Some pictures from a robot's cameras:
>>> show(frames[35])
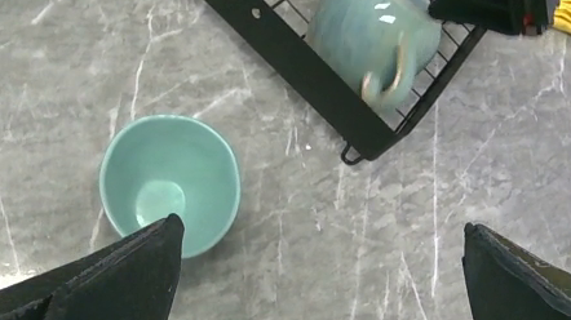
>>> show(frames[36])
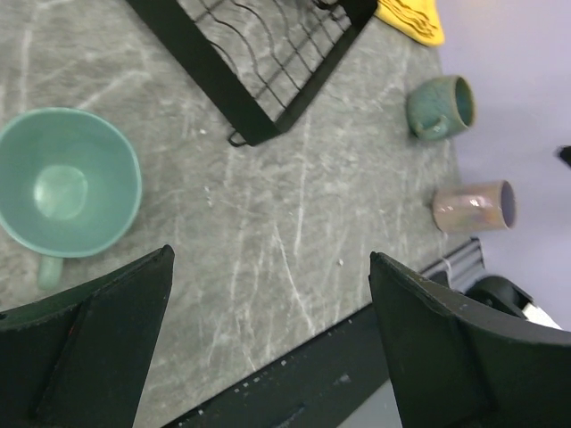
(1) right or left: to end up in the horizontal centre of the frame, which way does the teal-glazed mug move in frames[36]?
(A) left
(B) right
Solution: B
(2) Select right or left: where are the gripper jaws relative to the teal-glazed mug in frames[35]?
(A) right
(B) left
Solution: B
